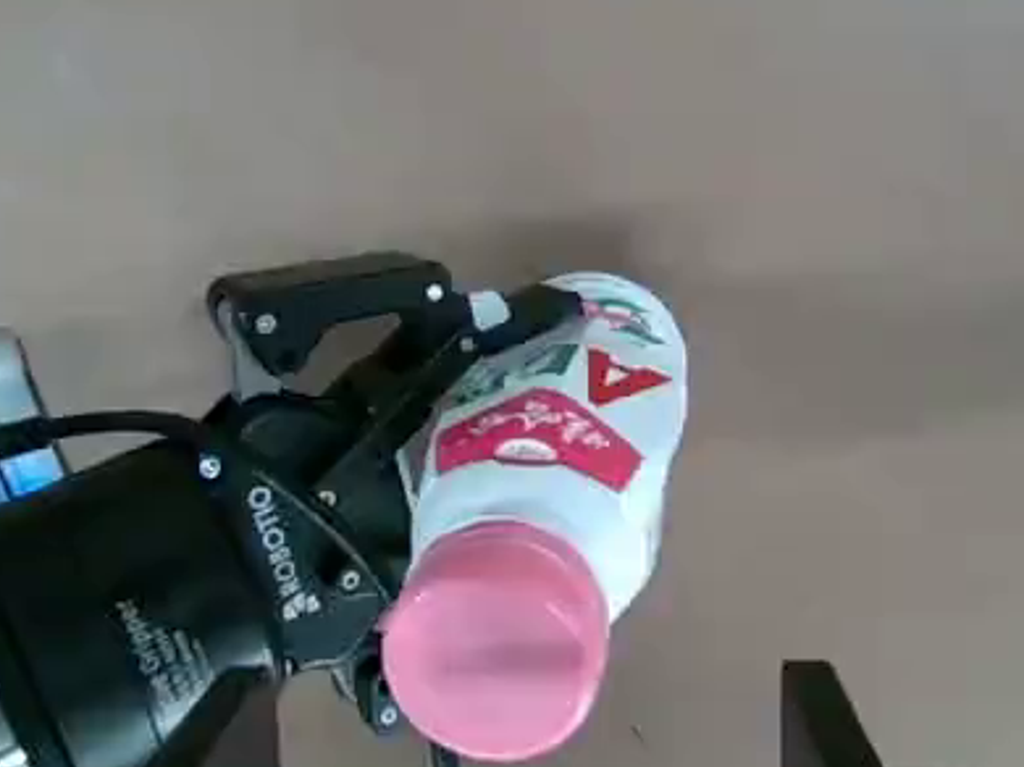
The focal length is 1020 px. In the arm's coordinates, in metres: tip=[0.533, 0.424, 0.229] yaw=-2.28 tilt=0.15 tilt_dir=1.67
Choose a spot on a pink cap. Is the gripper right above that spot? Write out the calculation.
Pink cap: pixel (497, 644)
Spot straight below the gripper: (560, 601)
Gap right in the picture ≈ -0.011 m
Gap up in the picture ≈ -0.007 m
Picture right, in the arm's axes = (cos(yaw), sin(yaw)) = (cos(-2.28), sin(-2.28)) = (-0.651, -0.759)
Picture up, in the arm's axes = (-sin(yaw), cos(yaw)) = (0.759, -0.651)
Move = gap right * picture right + gap up * picture up = -0.011 * (-0.651, -0.759) + (-0.007) * (0.759, -0.651) = (0.002, 0.013) m
Goal = tip + move = (0.533, 0.424) + (0.002, 0.013) = (0.535, 0.437) m
Distance to move = sqrt(0.002^2 + 0.013^2) = 0.013 m
Lined up (within 0.02 m)? 0.013 < 0.02, so yes
